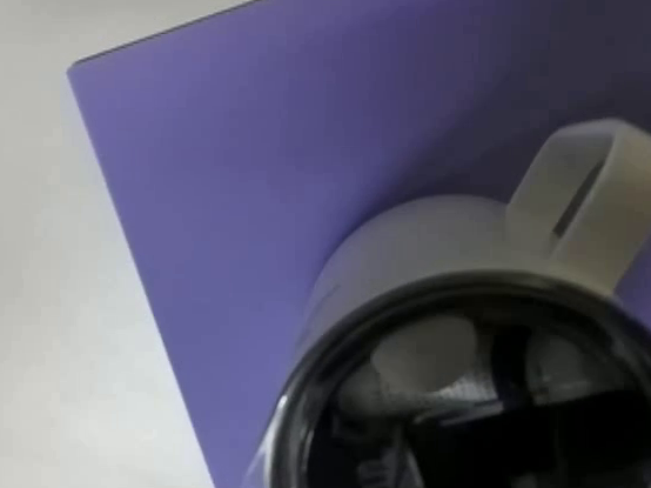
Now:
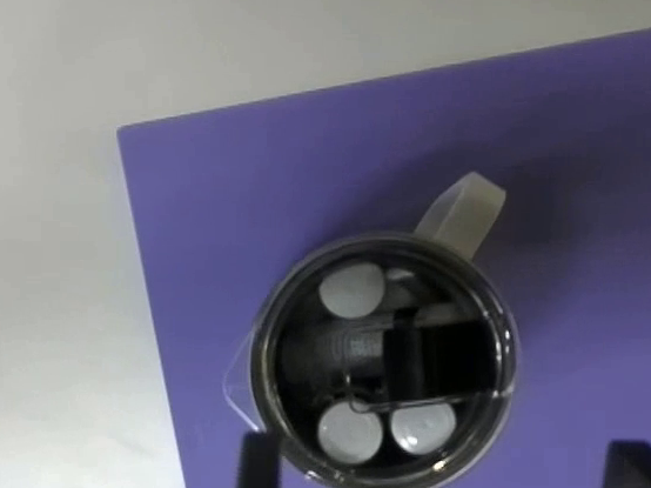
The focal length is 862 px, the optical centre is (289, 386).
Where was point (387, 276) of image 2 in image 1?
[482, 332]
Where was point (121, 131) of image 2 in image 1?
[77, 67]
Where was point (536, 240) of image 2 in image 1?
out of view
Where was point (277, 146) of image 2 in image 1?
[303, 65]
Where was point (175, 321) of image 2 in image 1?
[192, 328]
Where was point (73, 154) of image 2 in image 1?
[16, 115]
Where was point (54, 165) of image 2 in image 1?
out of view
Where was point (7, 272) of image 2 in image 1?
out of view
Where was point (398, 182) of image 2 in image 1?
[490, 98]
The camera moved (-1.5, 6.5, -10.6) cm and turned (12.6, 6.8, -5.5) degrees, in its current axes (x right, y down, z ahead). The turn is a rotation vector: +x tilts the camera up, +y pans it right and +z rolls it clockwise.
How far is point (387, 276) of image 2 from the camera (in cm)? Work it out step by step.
Match in image 1: (482, 332)
Lens distortion: small
Corrected for the turn = (482, 332) rotated by (-12.6, -6.8, 5.5) degrees = (373, 536)
Disparity in y = 536 - 276 = 260 px
Pixels from centre = 536 - 386 = 150 px
Depth = (focal length · move down - pixels from centre · move ahead) / disparity = (862 · 6.5 - 150 · (-10.6)) / 260 = (5603 - (-1590)) / 260 = 7193 / 260 = 27.7 cm
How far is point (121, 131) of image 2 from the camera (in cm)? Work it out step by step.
Match in image 1: (77, 67)
Lens distortion: small
Corrected for the turn = (77, 67) rotated by (-12.6, -6.8, 5.5) degrees = (3, 239)
Disparity in x = 3 - 121 = -118 px
Pixels from centre = 3 - 289 = -286 px
Depth = (focal length · move right - pixels from centre · move ahead) / disparity = (862 · (-1.5) - (-286) · (-10.6)) / (-118) = (-1293 - 3031.6) / (-118) = -4324.6 / (-118) = 36.6 cm
